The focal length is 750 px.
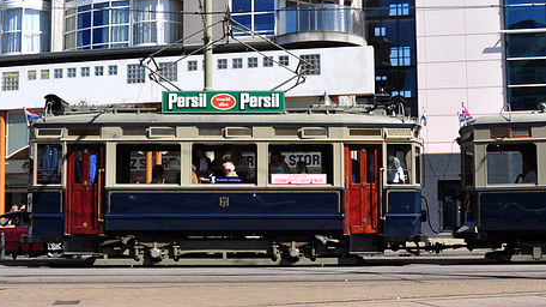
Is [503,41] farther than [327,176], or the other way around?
[503,41]

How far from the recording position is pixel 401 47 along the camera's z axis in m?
39.9

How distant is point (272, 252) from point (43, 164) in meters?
5.15

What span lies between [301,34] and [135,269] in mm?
16564

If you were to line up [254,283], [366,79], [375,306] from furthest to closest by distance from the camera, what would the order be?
[366,79] > [254,283] > [375,306]

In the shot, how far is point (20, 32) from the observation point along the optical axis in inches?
1362

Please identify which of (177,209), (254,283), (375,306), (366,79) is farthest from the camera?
(366,79)

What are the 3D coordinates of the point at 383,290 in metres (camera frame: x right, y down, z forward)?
(1.63, 2.02, 10.96)

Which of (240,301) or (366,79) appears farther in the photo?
(366,79)

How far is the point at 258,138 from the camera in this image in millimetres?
15849

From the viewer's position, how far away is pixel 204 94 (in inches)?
637

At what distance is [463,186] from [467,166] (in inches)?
20.5

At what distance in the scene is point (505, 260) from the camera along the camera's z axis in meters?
16.1

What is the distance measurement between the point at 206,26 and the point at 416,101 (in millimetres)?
21737

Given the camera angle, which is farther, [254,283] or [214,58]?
[214,58]

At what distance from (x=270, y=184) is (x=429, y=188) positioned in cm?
1715

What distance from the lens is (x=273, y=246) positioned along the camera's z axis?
15771 mm

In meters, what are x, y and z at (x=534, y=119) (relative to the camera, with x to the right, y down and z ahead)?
(5.57, -0.73, 15.89)

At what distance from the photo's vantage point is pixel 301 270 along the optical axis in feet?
48.7

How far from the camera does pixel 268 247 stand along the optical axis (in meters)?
15.8

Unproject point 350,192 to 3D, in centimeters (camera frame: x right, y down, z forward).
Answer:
(163, 82, 1581)

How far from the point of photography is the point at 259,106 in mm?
16184

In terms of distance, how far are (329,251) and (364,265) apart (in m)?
0.90
